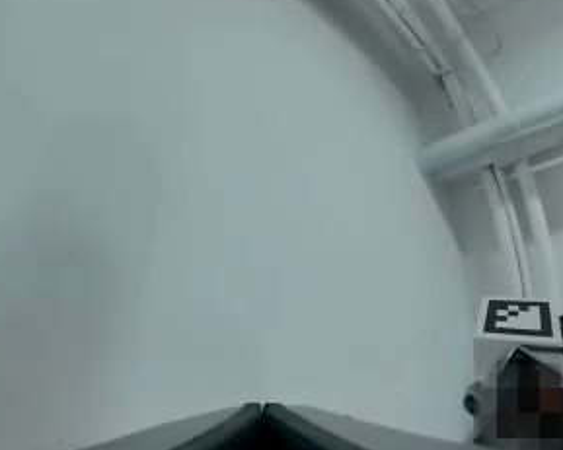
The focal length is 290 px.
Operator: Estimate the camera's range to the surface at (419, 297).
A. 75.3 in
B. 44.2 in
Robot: B.
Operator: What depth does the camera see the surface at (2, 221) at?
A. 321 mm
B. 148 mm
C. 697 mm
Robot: A.
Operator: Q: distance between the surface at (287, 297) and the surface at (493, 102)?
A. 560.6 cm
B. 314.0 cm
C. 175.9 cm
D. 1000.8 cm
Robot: C.
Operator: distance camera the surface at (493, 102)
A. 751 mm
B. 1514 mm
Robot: B.
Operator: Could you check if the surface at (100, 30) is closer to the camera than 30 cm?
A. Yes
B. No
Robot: B.
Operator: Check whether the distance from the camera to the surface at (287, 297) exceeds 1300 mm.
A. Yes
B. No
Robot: B.
